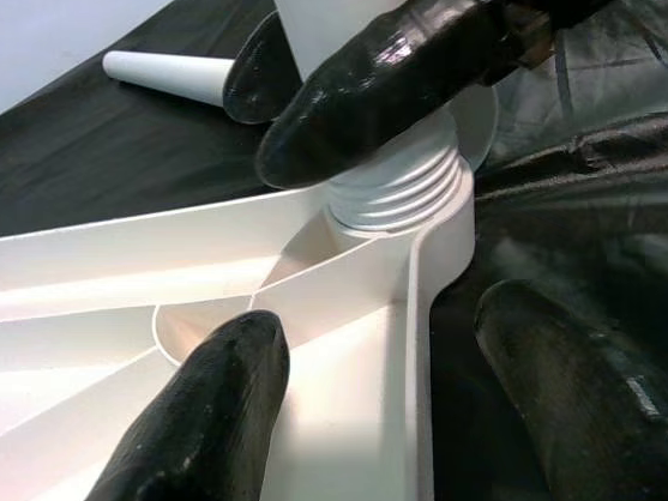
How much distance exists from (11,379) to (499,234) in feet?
0.677

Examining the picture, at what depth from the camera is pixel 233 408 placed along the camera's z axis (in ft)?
0.222

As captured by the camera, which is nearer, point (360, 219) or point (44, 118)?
point (360, 219)

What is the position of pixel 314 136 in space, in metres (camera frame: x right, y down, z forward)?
(-0.005, -0.028, 0.120)

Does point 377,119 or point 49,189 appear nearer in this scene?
point 377,119

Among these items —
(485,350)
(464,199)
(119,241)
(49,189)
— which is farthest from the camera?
(49,189)

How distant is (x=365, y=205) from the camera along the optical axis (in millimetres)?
142

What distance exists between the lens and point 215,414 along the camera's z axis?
0.213ft

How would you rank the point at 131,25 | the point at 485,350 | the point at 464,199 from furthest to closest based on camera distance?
the point at 131,25
the point at 464,199
the point at 485,350

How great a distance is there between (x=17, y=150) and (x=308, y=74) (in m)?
0.371

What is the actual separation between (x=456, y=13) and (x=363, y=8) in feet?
0.068

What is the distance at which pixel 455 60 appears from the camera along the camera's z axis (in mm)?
112

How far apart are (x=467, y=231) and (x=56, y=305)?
18.1 cm

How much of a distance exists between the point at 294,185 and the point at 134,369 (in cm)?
7.8

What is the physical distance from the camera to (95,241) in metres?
0.207

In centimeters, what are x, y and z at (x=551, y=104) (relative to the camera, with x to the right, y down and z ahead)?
(9.8, -6.6, 21.7)

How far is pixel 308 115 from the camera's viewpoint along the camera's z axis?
0.386 ft

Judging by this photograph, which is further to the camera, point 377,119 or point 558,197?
point 558,197

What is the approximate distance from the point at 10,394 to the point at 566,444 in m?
0.205

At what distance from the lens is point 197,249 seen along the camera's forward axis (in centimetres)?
20.1

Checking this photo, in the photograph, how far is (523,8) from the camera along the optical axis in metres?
0.123

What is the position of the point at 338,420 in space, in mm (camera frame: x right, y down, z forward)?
(1, 47, 134)

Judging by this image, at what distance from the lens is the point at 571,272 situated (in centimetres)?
16.0
